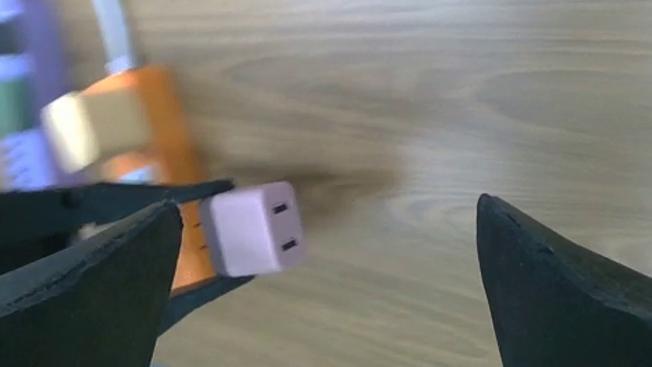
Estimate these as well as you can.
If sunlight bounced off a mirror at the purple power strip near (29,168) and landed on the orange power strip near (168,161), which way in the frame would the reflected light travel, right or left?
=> Right.
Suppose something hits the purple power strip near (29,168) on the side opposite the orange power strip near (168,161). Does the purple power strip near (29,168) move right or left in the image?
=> Right.
